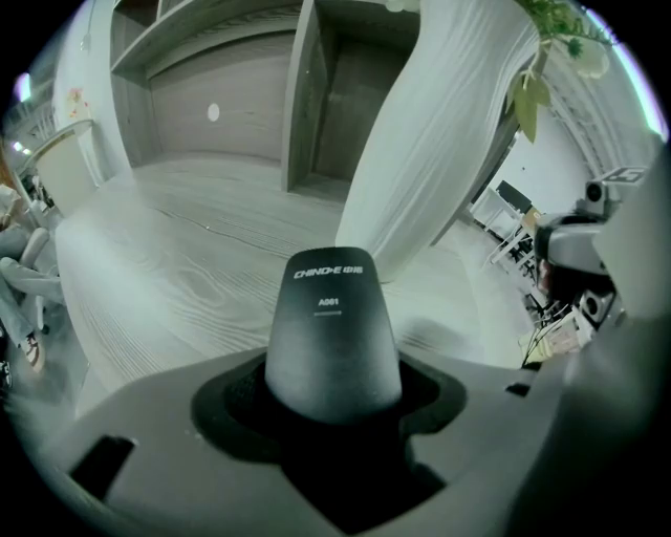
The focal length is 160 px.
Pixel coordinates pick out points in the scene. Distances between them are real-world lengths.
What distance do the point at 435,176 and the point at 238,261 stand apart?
0.579 ft

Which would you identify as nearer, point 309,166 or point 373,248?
point 373,248

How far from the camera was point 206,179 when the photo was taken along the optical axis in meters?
0.22

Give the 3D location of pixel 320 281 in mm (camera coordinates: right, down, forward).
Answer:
(-8, 7, 87)

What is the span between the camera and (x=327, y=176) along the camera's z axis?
306mm

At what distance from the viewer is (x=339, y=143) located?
266 mm

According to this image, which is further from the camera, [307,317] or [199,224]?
[199,224]

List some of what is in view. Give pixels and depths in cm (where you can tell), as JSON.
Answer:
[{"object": "white vase", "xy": [435, 137], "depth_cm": 6.3}, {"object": "grey wood-grain table", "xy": [179, 283]}, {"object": "telephone", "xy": [331, 320], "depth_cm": 7.3}]

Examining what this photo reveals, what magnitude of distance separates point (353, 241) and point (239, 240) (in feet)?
0.41

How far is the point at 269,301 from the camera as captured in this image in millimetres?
128

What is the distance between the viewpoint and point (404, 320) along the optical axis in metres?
0.14

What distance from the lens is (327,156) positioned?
0.29m

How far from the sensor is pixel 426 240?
12.1cm

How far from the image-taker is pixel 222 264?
13.7 centimetres

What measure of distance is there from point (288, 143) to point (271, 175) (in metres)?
0.11

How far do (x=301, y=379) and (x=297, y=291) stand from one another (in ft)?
0.15

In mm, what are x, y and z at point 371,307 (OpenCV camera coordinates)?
(20, 21, 81)

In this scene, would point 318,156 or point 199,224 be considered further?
point 318,156
